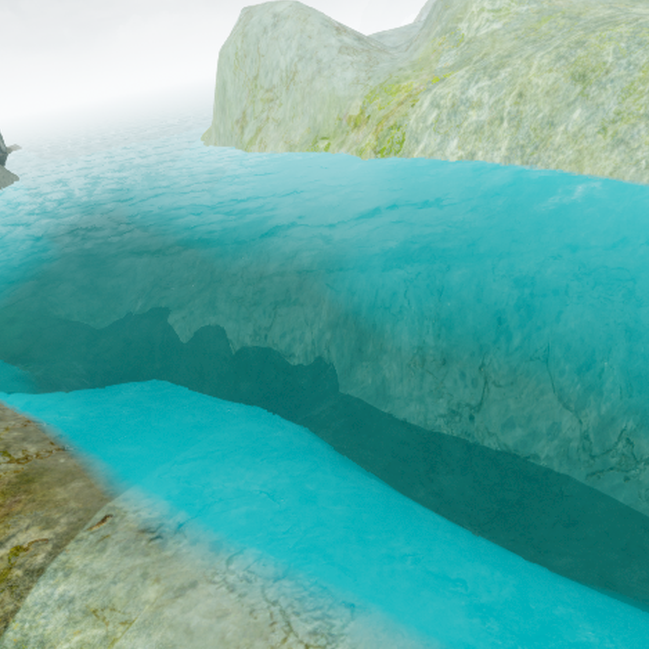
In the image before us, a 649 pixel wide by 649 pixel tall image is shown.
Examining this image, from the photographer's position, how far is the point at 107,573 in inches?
212

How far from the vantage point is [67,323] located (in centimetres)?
2797

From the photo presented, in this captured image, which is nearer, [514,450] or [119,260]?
[514,450]

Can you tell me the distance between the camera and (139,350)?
936 inches

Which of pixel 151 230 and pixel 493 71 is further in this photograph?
pixel 151 230

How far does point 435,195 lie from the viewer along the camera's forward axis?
18.0 m

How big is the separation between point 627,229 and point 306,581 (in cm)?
1242

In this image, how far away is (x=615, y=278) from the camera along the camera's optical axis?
1164cm

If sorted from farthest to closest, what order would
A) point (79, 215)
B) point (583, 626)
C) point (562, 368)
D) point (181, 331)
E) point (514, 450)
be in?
point (79, 215) → point (181, 331) → point (514, 450) → point (562, 368) → point (583, 626)

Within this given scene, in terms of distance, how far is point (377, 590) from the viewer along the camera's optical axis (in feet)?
17.0

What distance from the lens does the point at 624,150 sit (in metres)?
12.9

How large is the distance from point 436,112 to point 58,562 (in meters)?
19.7

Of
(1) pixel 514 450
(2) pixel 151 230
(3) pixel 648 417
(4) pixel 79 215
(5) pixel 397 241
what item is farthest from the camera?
(4) pixel 79 215

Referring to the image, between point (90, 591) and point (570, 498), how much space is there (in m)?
11.0

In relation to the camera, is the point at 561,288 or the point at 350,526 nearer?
the point at 350,526

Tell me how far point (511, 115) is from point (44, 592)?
18.7 meters

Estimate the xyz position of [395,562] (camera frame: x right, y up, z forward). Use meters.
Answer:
(0.87, -2.85, 5.67)

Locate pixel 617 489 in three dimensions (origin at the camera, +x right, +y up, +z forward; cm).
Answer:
(707, -391, 1085)

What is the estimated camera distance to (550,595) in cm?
536

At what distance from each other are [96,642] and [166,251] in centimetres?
2730

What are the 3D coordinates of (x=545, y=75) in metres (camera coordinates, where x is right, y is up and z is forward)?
(8.35, 9.40, 15.53)

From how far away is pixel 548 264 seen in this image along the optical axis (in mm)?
13053

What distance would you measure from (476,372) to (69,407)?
433 inches
